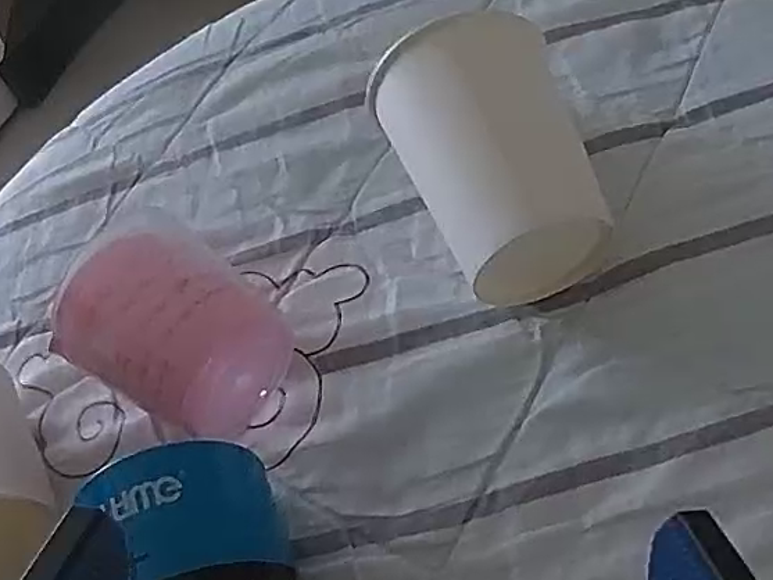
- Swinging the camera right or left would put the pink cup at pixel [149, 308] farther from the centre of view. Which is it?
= right
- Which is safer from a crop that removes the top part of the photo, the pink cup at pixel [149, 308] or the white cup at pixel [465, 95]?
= the pink cup
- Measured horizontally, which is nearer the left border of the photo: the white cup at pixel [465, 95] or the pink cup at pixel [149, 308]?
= the pink cup
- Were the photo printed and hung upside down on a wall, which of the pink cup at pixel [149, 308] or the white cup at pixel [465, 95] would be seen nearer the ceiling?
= the pink cup
